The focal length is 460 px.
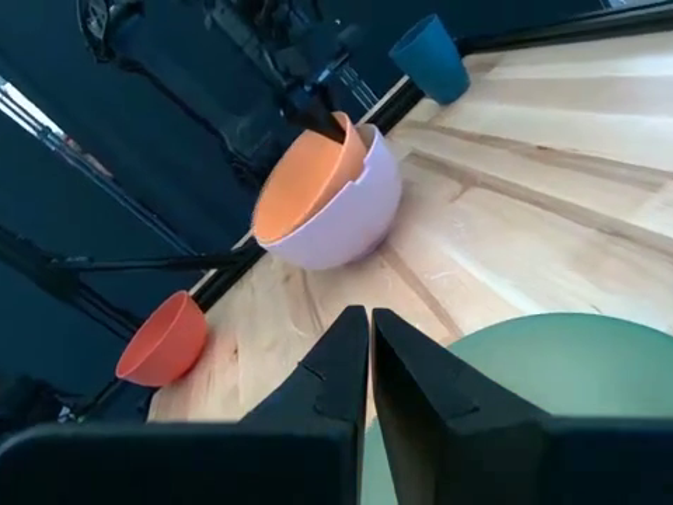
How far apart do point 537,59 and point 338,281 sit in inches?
13.79

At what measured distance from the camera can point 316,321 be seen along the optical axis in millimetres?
494

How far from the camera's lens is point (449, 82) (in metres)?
0.624

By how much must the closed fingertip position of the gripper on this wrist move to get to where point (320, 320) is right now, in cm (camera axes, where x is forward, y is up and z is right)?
(37.9, -5.4, -2.6)

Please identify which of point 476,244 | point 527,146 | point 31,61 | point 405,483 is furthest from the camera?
point 31,61

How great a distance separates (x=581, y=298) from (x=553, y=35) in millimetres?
398

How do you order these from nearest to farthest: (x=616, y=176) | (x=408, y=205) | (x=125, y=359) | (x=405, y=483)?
(x=405, y=483), (x=616, y=176), (x=408, y=205), (x=125, y=359)

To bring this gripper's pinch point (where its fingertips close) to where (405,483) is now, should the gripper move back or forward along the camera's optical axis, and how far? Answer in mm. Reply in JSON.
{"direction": "back", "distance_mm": 33}

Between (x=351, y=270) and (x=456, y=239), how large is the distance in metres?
0.141

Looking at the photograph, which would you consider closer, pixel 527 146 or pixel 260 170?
pixel 527 146

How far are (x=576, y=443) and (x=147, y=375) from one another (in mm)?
665

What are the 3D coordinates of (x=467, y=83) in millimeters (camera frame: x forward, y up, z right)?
(635, 235, 182)

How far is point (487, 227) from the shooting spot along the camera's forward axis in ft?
1.293

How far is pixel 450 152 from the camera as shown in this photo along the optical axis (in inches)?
21.22

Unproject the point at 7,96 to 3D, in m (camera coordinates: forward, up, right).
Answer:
(1.474, 0.519, -1.091)

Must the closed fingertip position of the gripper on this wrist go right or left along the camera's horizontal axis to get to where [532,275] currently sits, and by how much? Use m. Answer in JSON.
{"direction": "right", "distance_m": 0.129}

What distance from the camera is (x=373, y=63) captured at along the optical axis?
160.2 centimetres

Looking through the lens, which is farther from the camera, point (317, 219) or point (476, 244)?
point (317, 219)

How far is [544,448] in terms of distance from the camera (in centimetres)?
3.8

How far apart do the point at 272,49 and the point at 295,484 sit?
1.648 ft

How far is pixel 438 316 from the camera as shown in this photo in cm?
36.2

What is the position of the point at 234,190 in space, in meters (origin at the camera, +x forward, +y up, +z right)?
(1.703, 0.234, -0.382)

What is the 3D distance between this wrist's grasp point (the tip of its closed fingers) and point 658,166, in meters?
0.297

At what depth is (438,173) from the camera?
526mm

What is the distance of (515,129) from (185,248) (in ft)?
4.910

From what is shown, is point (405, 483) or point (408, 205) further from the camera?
point (408, 205)

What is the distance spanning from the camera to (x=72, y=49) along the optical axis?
57.00 inches
